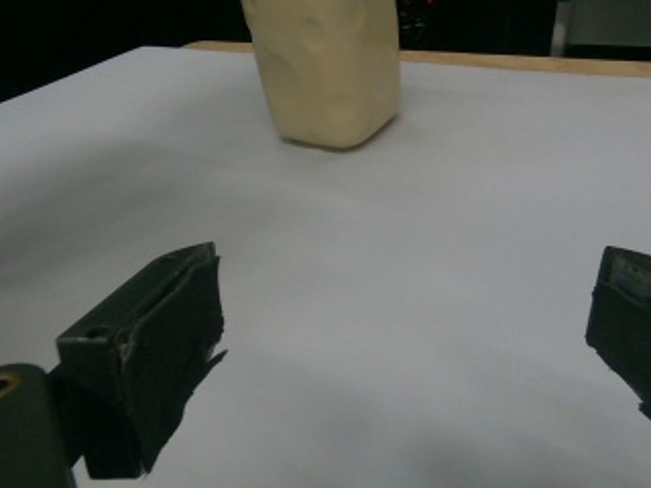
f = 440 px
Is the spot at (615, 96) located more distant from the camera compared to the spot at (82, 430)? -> yes
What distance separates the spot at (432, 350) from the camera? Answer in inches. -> 7.0 inches
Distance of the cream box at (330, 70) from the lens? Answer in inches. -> 10.9 inches
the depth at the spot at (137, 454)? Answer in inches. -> 2.8 inches
